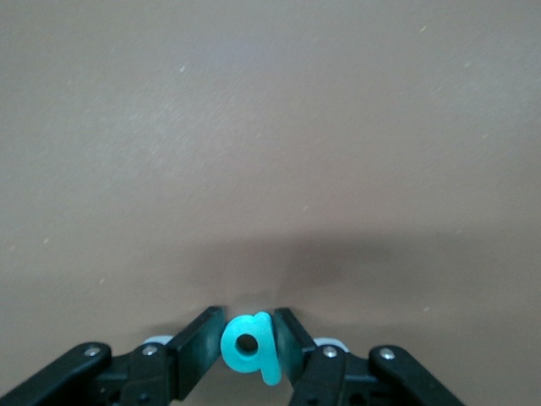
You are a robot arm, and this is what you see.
What's the depth to point (34, 271)? Use centimeters.
15.4 centimeters
Point (462, 153) or point (420, 371): which one is nearer the camera?
point (420, 371)
I need to know if point (319, 112) is closer than 8 centimeters to the camera.
no
Length of the straight line joining point (34, 271) and point (26, 237)? Use centimeters.
1.7 centimeters
Distance from point (462, 153) to point (420, 371)? Use centimeters.
10.5 centimeters
